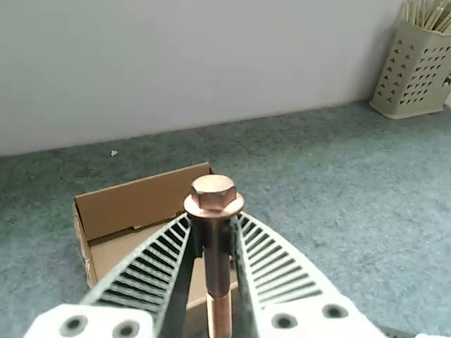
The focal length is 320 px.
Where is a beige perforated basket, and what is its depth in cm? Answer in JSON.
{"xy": [414, 84], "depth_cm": 56.5}
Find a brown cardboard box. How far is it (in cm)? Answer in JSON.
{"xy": [115, 217], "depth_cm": 33.8}
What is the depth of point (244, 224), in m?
0.112
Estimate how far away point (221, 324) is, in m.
0.134
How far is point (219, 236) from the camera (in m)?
0.111
